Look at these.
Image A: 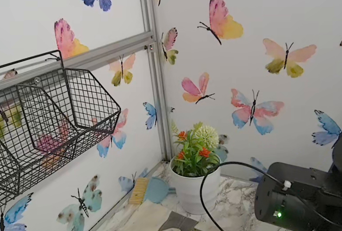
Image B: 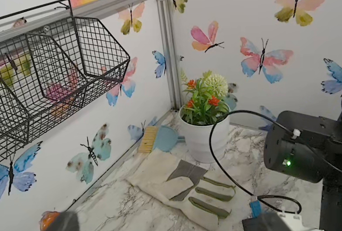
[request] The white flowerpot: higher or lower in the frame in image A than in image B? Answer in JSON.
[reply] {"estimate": "lower"}
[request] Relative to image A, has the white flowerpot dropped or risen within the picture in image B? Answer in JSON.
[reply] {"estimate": "risen"}
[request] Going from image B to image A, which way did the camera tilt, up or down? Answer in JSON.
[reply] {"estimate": "up"}
